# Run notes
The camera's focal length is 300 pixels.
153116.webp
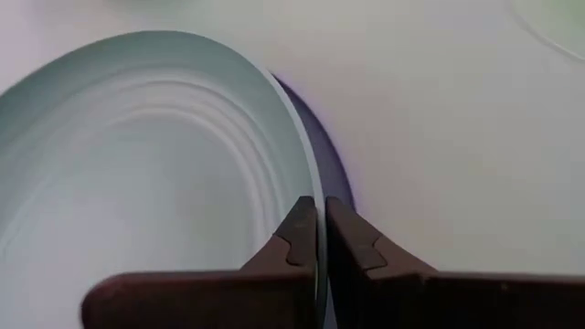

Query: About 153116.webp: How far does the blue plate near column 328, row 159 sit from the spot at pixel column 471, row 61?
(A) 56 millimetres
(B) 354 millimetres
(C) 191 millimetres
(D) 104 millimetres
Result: (D)
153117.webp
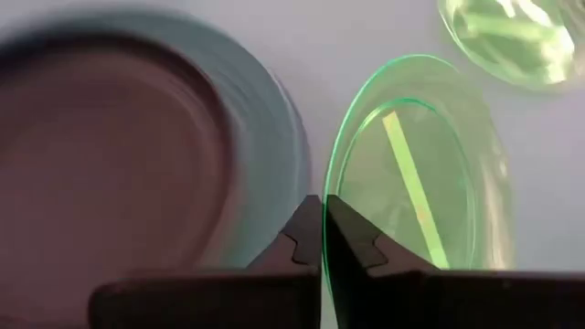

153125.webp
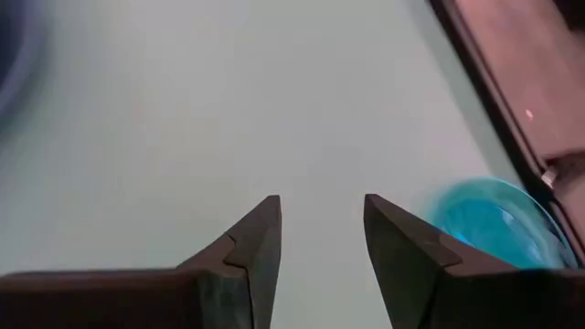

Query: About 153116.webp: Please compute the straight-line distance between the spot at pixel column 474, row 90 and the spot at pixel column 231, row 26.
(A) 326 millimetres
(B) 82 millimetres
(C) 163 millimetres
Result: (C)
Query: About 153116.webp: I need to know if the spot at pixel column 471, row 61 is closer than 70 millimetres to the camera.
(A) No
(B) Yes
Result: (A)
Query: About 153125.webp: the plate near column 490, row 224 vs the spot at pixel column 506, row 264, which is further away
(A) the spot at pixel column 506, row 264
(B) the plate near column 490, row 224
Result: (B)
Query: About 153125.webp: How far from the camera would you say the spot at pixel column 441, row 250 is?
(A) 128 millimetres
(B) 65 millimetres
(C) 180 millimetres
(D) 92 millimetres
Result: (B)
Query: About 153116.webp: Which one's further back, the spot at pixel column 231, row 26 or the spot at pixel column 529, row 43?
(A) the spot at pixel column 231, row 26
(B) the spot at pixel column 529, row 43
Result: (A)
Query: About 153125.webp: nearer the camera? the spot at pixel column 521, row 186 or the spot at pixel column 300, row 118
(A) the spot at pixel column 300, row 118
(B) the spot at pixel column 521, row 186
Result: (A)
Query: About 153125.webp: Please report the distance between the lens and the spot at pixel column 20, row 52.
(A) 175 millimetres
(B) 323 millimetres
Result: (A)
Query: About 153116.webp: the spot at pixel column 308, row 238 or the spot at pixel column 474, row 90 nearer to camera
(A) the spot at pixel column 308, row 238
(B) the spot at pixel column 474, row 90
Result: (A)
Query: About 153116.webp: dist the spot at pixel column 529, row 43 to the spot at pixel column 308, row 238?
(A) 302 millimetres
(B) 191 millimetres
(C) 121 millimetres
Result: (B)
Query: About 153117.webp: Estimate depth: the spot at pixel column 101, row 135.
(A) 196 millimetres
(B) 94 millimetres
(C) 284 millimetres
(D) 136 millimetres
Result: (A)
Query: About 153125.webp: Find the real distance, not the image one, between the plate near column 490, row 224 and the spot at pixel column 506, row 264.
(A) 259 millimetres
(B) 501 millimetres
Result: (A)
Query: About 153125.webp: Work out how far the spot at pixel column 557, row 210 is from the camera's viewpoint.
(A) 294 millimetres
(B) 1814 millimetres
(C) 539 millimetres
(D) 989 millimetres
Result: (A)
